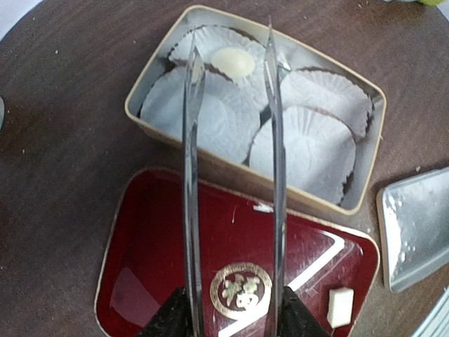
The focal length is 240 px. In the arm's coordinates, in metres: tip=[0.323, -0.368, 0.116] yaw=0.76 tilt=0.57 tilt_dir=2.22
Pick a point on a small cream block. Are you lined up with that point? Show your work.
Small cream block: pixel (340, 298)
Going straight down, the gripper lands at: (224, 254)
Error right in the picture ≈ 0.105 m
Error up in the picture ≈ -0.046 m
Picture right, in the arm's axes = (cos(yaw), sin(yaw)) = (cos(0.76), sin(0.76)) = (0.725, 0.689)
Picture up, in the arm's axes = (-sin(yaw), cos(yaw)) = (-0.689, 0.725)
Move = error right × picture right + error up × picture up = 0.105 × (0.725, 0.689) + (-0.046) × (-0.689, 0.725) = (0.108, 0.039) m
Target = tip + move = (0.323, -0.368) + (0.108, 0.039) = (0.431, -0.329) m
Distance to move = √(0.108² + 0.039²) = 0.115 m
Lined up (within 0.02 m)? 0.115 ≥ 0.02, so no
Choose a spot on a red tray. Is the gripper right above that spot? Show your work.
Red tray: pixel (330, 255)
Going straight down, the gripper lands at: (224, 254)
Error right in the picture ≈ 0.098 m
Error up in the picture ≈ -0.007 m
Picture right, in the arm's axes = (cos(yaw), sin(yaw)) = (cos(0.76), sin(0.76)) = (0.725, 0.689)
Picture up, in the arm's axes = (-sin(yaw), cos(yaw)) = (-0.689, 0.725)
Move = error right × picture right + error up × picture up = 0.098 × (0.725, 0.689) + (-0.007) × (-0.689, 0.725) = (0.076, 0.062) m
Target = tip + move = (0.323, -0.368) + (0.076, 0.062) = (0.399, -0.306) m
Distance to move = √(0.076² + 0.062²) = 0.098 m
Lined up (within 0.02 m)? 0.098 ≥ 0.02, so no
